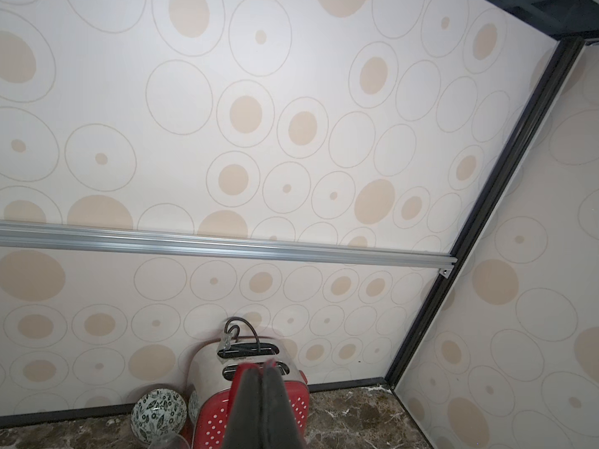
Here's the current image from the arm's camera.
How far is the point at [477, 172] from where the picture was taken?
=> 76.7 centimeters
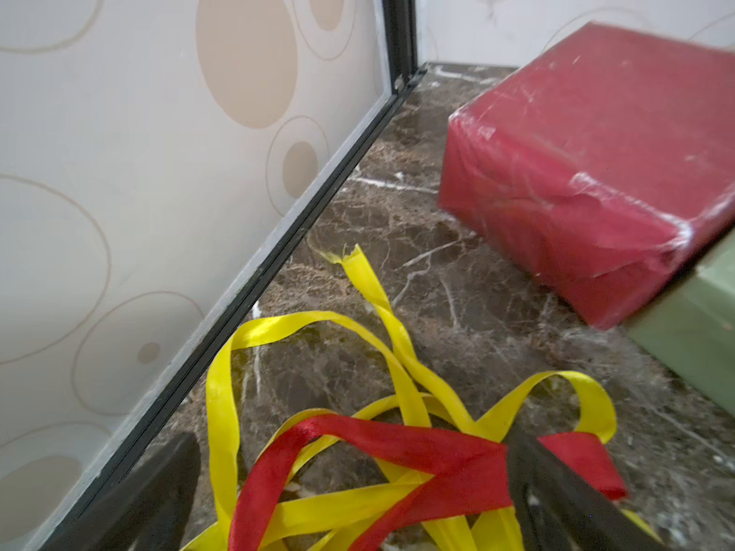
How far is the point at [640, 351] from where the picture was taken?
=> 17.7 centimeters
